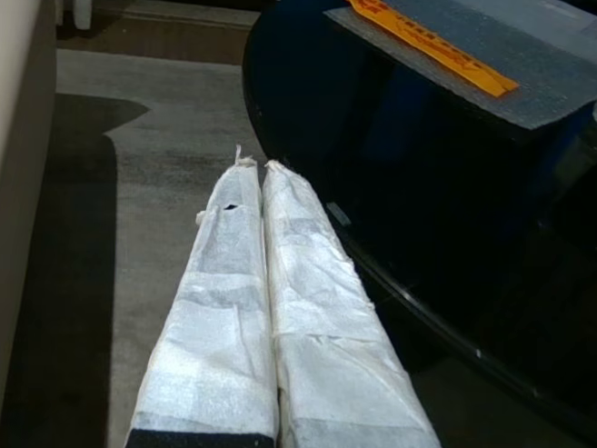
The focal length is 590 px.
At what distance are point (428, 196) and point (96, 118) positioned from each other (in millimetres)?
884

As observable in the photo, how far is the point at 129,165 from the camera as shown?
1.133 meters

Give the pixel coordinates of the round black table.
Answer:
(412, 177)

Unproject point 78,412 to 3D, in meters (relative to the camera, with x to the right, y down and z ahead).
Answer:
(-0.294, 0.252, 0.751)

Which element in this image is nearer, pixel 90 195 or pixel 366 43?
pixel 366 43

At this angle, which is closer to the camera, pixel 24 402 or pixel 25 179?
pixel 25 179

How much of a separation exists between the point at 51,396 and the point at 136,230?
343mm

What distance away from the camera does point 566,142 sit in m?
0.693

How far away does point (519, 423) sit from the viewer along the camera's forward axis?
94.8 centimetres

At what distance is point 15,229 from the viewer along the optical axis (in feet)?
1.841

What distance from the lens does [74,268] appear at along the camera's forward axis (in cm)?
91.6

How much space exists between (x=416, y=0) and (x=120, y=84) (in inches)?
28.73

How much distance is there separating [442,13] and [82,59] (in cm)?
88.3

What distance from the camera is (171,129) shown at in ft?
4.126

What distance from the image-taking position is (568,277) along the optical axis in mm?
525

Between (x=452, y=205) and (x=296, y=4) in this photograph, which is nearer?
(x=452, y=205)

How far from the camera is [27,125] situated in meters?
0.607

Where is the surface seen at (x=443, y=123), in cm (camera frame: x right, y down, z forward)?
(15.1, -10.8, 66.2)
